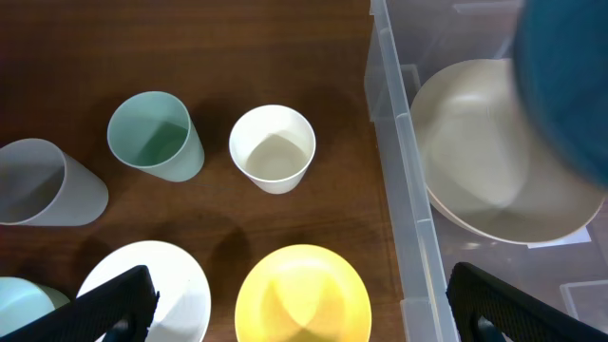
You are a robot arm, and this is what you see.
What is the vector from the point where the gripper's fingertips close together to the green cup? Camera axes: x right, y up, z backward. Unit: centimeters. (-16.7, 7.2, -24.5)
